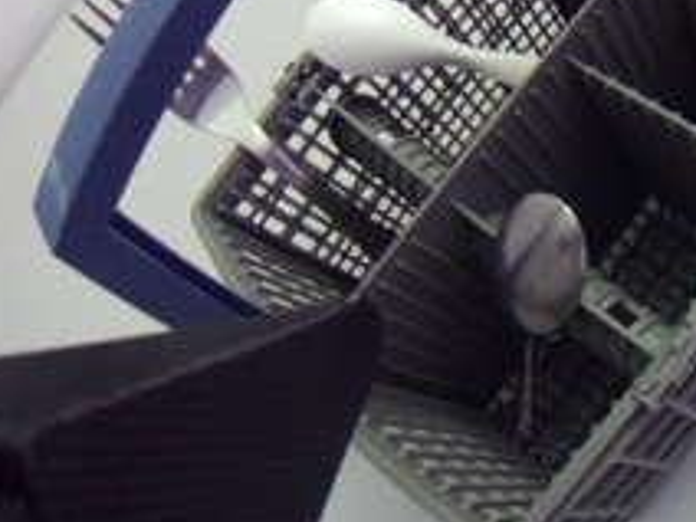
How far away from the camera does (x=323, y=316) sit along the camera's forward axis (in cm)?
9.8

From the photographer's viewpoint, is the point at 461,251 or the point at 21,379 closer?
the point at 21,379

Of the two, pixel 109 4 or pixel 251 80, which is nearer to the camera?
pixel 251 80

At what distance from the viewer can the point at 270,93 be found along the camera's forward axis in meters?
0.42

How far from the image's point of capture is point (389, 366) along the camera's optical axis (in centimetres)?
21.9

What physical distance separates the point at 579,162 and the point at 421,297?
6.4 centimetres

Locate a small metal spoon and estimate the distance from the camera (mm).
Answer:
(536, 257), 171 mm

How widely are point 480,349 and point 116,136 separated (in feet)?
0.52

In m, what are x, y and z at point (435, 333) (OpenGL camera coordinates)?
(0.026, -0.022, -0.224)

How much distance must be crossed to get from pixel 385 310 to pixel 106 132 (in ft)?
0.34

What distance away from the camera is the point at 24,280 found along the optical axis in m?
0.52

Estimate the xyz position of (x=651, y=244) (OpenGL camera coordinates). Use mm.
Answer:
(112, 4, -261)

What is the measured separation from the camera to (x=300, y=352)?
0.09 meters

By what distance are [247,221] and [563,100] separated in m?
0.11

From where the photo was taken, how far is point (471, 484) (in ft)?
0.61

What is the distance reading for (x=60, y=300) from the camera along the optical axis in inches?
19.07

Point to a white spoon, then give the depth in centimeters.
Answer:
(392, 34), 22.4 centimeters

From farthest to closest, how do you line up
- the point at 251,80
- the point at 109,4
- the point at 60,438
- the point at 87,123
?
the point at 109,4
the point at 251,80
the point at 87,123
the point at 60,438

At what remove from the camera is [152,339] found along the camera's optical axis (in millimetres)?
79
